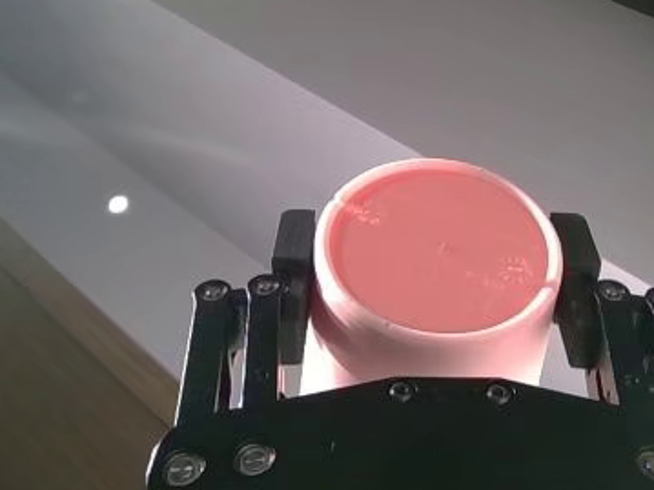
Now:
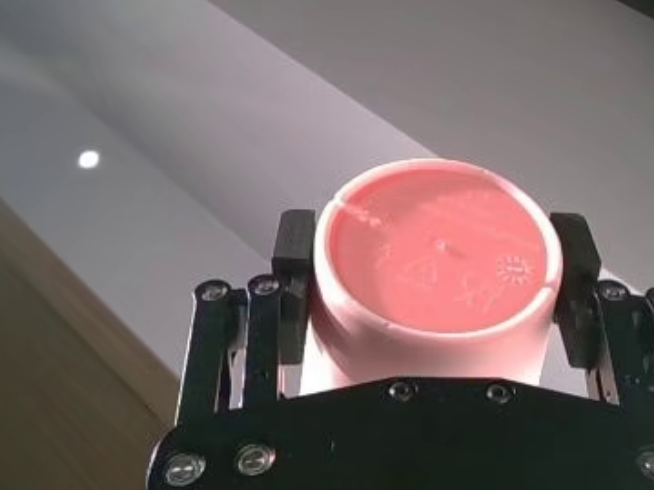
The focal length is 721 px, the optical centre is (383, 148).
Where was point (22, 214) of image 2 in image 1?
[54, 261]
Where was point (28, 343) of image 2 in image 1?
[67, 388]
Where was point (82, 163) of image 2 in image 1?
[112, 208]
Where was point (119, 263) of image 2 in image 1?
[150, 303]
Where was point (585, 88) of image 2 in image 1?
[594, 93]
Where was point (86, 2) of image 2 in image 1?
[102, 50]
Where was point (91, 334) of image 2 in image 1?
[128, 375]
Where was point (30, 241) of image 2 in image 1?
[63, 287]
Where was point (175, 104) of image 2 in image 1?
[195, 142]
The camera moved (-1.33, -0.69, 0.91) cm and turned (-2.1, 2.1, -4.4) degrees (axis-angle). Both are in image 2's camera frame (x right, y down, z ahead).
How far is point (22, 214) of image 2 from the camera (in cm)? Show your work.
Match in image 1: (54, 261)
Lens distortion: small
Corrected for the turn = (54, 261) rotated by (2.1, -2.1, 4.4) degrees = (16, 209)
Disparity in x = 16 − 22 = -6 px, too small to triangulate
Depth by eye ≈ 132.2 cm
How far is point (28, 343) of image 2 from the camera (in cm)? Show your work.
Match in image 1: (67, 388)
Lens distortion: small
Corrected for the turn = (67, 388) rotated by (2.1, -2.1, 4.4) degrees = (22, 337)
Disparity in x = 22 − 28 = -6 px, too small to triangulate
Depth by eye ≈ 125.1 cm
